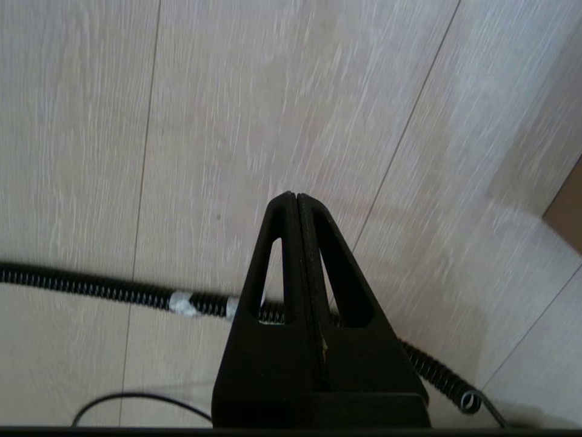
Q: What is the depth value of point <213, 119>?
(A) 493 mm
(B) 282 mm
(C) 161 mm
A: (B)
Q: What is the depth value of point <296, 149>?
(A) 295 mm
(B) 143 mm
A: (A)
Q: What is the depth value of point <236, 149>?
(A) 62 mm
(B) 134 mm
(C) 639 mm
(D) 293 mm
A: (D)
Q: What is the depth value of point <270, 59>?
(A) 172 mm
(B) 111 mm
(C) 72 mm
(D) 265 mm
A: (D)
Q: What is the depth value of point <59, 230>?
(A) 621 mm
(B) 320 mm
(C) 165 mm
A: (B)
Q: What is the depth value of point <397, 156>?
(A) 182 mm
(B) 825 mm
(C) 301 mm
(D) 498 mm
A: (C)
